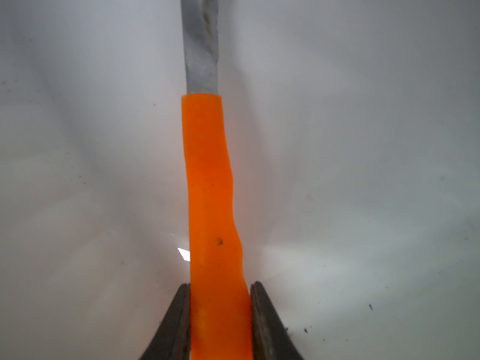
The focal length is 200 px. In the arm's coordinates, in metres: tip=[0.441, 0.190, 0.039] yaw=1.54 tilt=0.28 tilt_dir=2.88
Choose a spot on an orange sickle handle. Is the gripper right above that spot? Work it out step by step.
Orange sickle handle: at (220, 296)
Going straight down, the gripper lands at: (221, 295)
Gap right in the image ≈ -0.001 m
Gap up in the image ≈ 0.012 m
Image right, in the arm's axes = (cos(yaw), sin(yaw)) = (cos(1.54), sin(1.54)) = (0.031, 1.000)
Image up, in the arm's axes = (-sin(yaw), cos(yaw)) = (-1.000, 0.031)
Move = gap right · image right + gap up · image up = -0.001 · (0.031, 1.000) + 0.012 · (-1.000, 0.031) = (-0.012, -0.001) m
Goal = tip + move = (0.441, 0.190) + (-0.012, -0.001) = (0.429, 0.189) m
Distance to move = √((-0.012)² + (-0.001)²) = 0.012 m
Lined up (within 0.02 m)? 0.012 < 0.02, so yes
